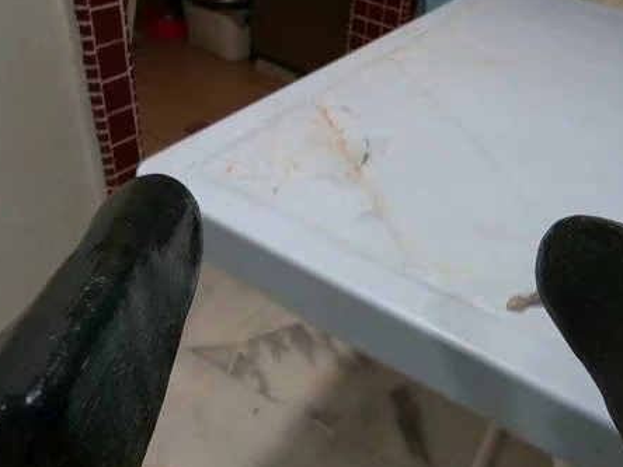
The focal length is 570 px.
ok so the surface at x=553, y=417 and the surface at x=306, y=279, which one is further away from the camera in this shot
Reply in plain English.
The surface at x=306, y=279 is deeper.
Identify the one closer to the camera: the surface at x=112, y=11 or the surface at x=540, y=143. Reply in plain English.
Looks like the surface at x=540, y=143.
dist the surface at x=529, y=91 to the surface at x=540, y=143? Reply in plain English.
They're about 4.4 inches apart.
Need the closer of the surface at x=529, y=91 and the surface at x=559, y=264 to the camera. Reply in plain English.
Going with the surface at x=559, y=264.
